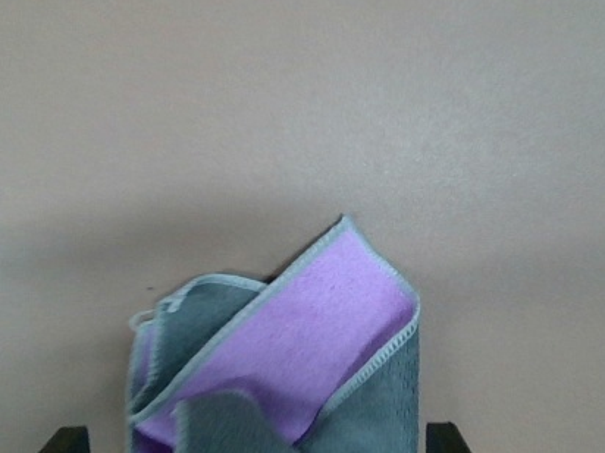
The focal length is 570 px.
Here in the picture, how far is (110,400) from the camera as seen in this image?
0.963ft

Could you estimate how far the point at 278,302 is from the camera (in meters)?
0.281

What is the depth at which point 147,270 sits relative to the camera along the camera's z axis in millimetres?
290

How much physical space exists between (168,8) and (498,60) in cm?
17.0

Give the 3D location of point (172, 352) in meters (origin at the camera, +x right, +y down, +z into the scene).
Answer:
(-0.065, 0.063, 0.282)

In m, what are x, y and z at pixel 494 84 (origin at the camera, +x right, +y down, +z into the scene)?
(0.098, -0.073, 0.291)

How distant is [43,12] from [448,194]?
0.736 ft

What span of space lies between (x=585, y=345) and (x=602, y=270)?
0.041 metres

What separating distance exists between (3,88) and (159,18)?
8.6cm

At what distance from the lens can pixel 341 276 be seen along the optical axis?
0.936ft

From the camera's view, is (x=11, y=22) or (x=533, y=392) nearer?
(x=11, y=22)

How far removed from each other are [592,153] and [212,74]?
200 millimetres

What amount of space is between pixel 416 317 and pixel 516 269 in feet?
0.197

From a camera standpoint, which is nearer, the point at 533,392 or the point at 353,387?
the point at 353,387

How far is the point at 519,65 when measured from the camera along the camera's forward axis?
0.953 ft

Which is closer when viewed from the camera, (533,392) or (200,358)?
(200,358)

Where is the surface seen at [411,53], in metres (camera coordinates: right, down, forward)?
(0.056, -0.088, 0.288)

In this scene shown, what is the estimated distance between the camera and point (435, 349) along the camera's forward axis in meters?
0.298

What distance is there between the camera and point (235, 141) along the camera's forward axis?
28.8cm

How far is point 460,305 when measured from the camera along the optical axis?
29.7cm

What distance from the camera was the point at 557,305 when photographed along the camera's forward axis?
299mm
